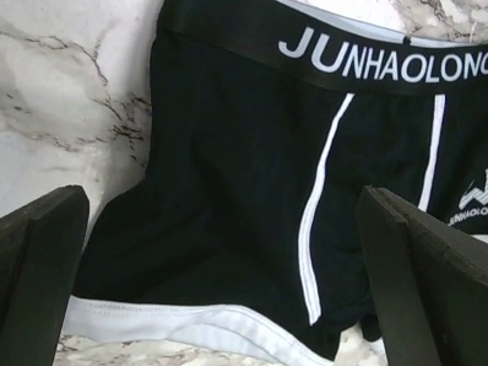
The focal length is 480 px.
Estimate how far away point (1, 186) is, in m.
0.193
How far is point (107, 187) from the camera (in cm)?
21.7
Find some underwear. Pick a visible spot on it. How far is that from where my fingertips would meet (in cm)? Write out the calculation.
Where the fingertips would meet: pixel (221, 198), depth ≈ 14.9 cm
Underwear: pixel (289, 106), depth ≈ 24.3 cm
Ahead = object depth - fingertip depth = 24.3 - 14.9 = 9.4 cm
Right of the fingertips ≈ 3.0 cm
Down from the fingertips ≈ -3.5 cm
Total distance = √(ahead² + right² + down²) = √(9.4² + 3.0² + (-3.5)²) = 10.5 cm
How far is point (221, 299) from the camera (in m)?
0.260
